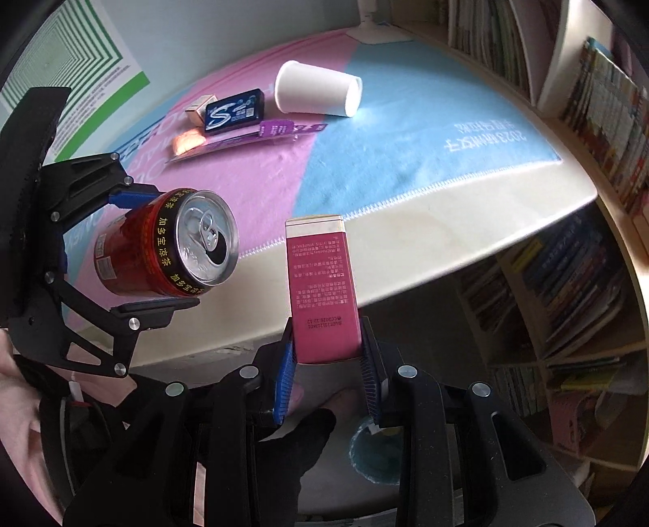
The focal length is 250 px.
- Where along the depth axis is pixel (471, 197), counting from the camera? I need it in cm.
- Approximately 19.7 centimetres.
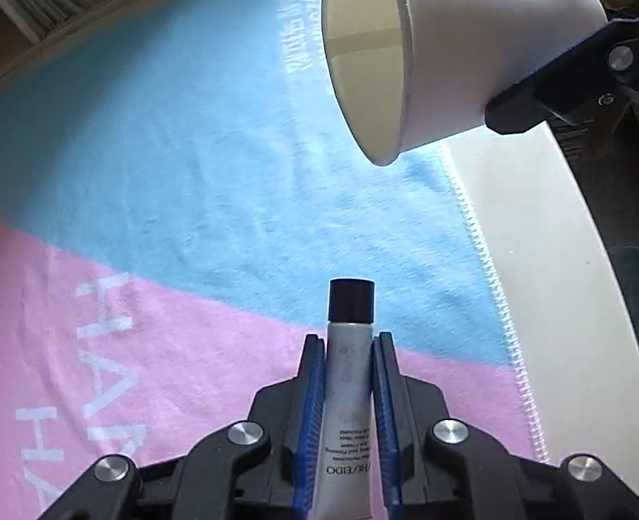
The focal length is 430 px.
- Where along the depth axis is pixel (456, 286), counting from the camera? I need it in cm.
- Approximately 20.4 centimetres.
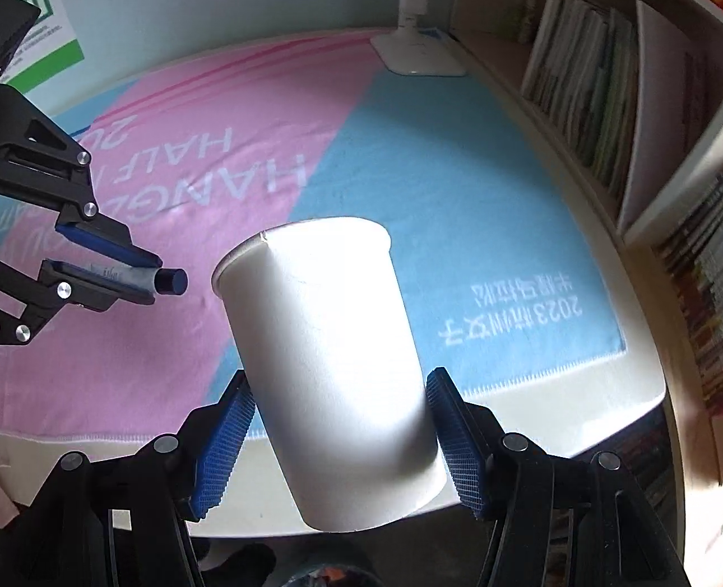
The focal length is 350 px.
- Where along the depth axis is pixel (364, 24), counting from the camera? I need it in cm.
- Approximately 49.0 centimetres.
